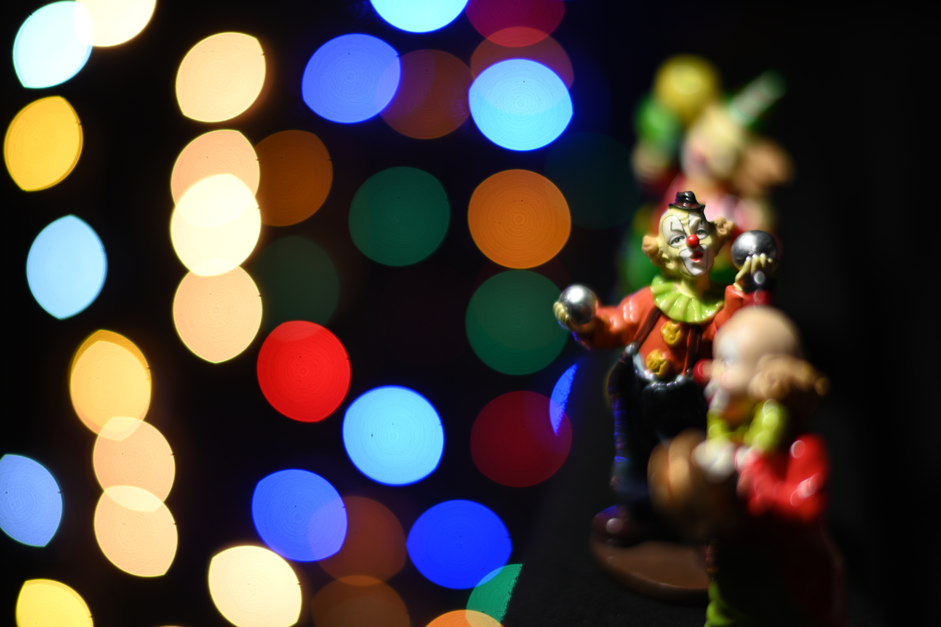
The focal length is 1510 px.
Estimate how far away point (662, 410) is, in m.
0.481
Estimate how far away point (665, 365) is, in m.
0.481
